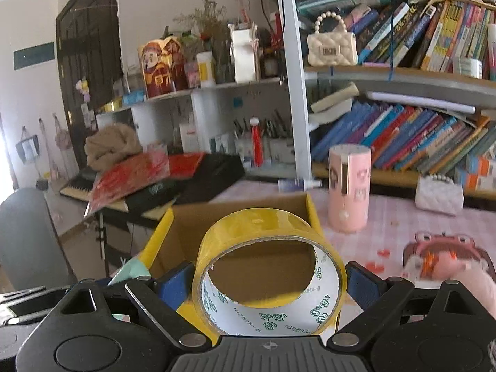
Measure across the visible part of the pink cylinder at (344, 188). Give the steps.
Actual size ≈ 8.0 cm
Edge pixels: (328, 188), (369, 189)
Size in pixels = √((369 − 328)² + (189 − 188)²) = 41 px
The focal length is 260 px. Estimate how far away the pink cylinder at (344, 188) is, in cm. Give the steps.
Distance from the camera = focal length × actual size / size in pixels = 260 × 8.0 / 41 = 50.7 cm
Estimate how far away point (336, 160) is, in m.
0.46
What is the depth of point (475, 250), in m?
0.39
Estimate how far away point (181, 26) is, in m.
0.93
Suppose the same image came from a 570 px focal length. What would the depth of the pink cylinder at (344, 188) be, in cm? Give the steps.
Distance from the camera = focal length × actual size / size in pixels = 570 × 8.0 / 41 = 111.2 cm
